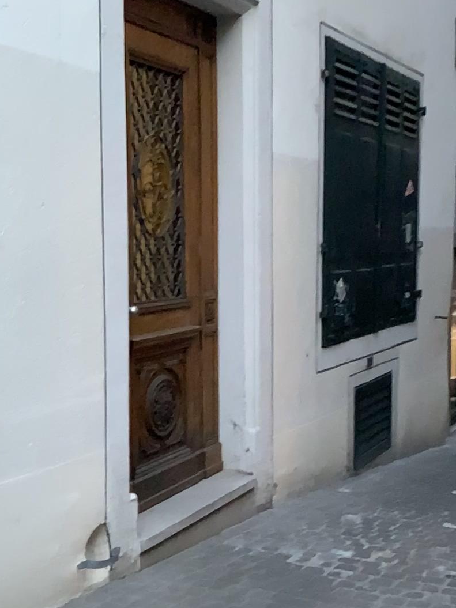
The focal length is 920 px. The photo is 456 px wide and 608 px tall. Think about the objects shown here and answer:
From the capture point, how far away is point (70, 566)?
372 cm

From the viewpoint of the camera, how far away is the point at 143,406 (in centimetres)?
454

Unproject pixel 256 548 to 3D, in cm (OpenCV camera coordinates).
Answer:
(14, 121, 451)

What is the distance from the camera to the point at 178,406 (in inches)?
192

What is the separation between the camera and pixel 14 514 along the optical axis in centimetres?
339

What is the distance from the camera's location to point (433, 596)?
3.86 metres

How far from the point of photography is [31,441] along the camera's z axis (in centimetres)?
346

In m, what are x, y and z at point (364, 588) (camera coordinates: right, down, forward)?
(0.59, 1.24, 3.96)

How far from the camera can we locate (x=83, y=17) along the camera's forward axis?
363 centimetres

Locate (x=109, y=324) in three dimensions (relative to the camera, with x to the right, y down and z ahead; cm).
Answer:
(-48, 8, 381)

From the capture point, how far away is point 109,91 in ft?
12.3

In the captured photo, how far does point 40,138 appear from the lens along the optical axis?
3414 mm
